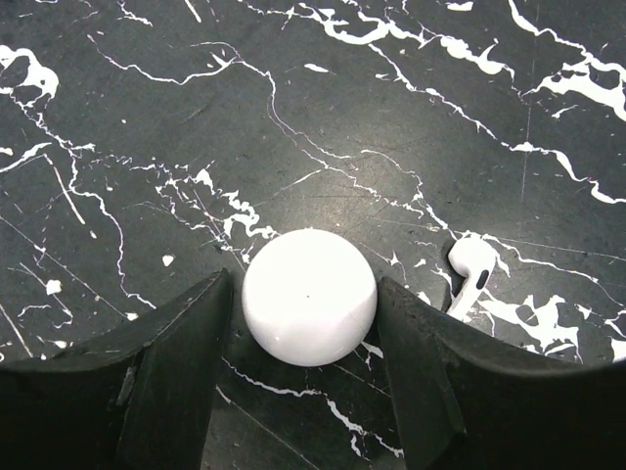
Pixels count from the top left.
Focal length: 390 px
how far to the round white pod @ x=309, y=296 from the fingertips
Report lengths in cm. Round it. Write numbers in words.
Two centimetres
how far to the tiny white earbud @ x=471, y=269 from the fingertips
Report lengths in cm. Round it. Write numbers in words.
Six centimetres
